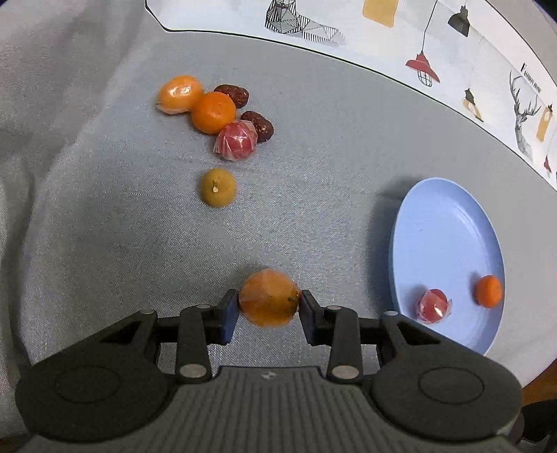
Operator: The spot at (250, 336) or the cloth at (314, 157), which one's closer?
Robot: the spot at (250, 336)
Operator: Okay, how far behind the spot at (212, 425) does the spot at (249, 37) sit? No need to be exact.
Robot: 23 cm
Operator: In this picture, how far from the camera is the spot at (262, 339)? No need to be exact.
Robot: 18 cm
Operator: Can you tell how far the spot at (77, 153) is from the camera? No need to be exact.
Robot: 18 cm
Operator: What depth would a depth sensor at the camera report for the spot at (233, 241)? No need to be exact.
Robot: 19 cm
Operator: Along the viewing direction, how far away is the spot at (376, 160)? No need to be exact.
Robot: 25 cm
Operator: Say how far the cloth at (314, 157) is from the spot at (250, 336). No need to be exact.
Robot: 16 cm
